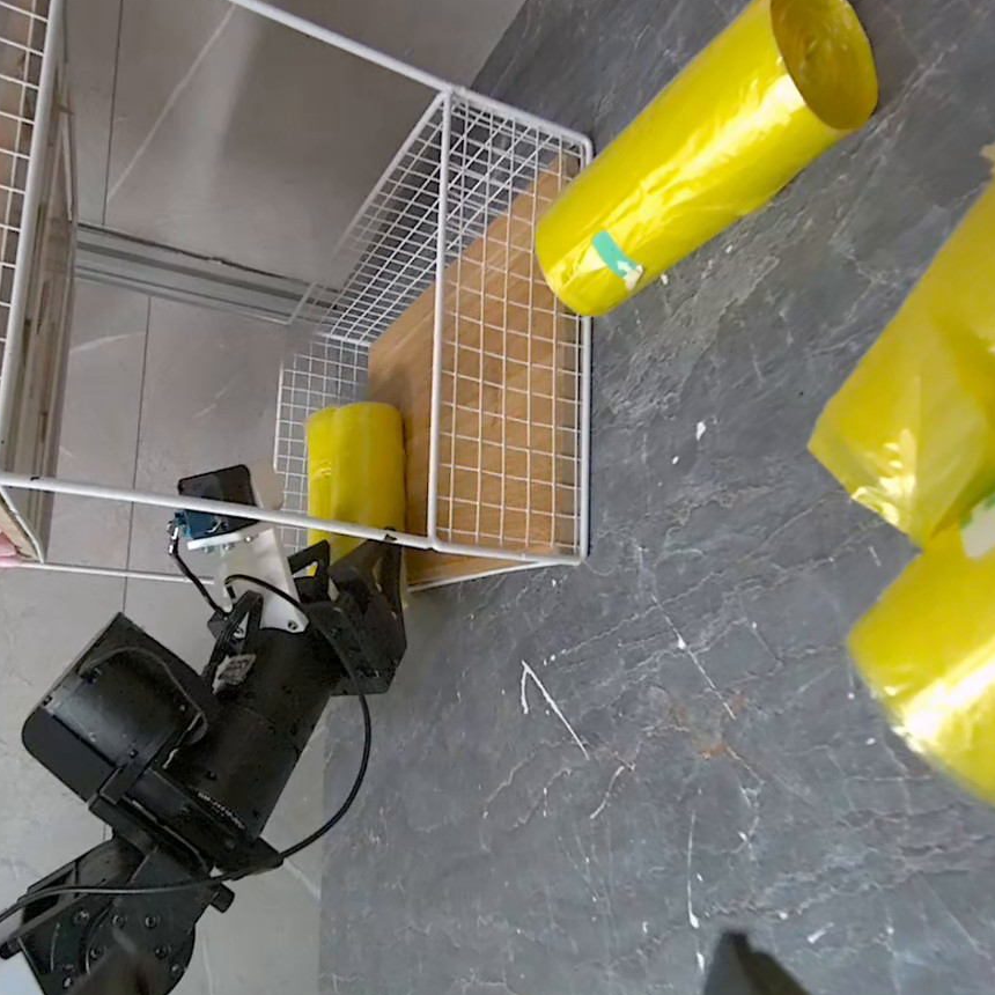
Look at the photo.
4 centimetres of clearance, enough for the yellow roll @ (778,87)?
no
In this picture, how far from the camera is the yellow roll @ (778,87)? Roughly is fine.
23 centimetres or so.
